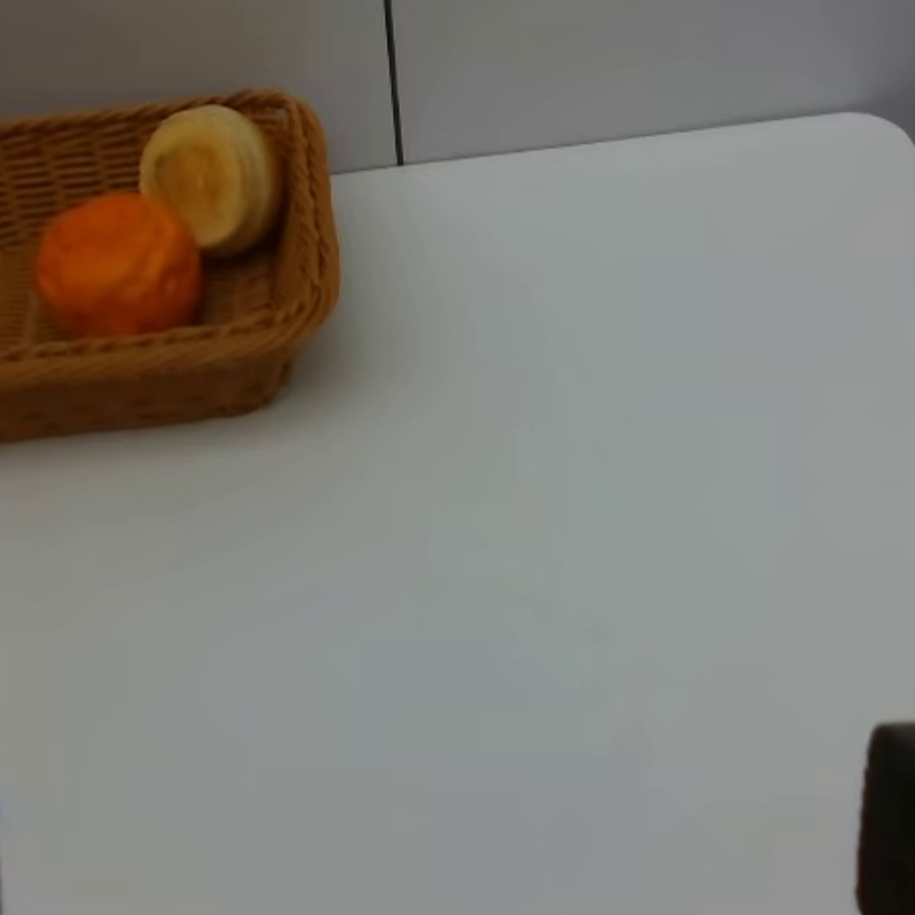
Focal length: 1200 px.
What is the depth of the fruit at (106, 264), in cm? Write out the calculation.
Physical span ~ 7.2 cm
Edges: (36, 270), (200, 258)
Apparent span = sqrt((200 - 36)**2 + (270 - 258)**2) = 164 px
Distance = focal length * physical span / apparent span = 1200 * 7.2 / 164 = 52.7 cm
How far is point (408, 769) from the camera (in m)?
0.415
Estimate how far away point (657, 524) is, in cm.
48.4
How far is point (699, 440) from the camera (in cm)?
51.6
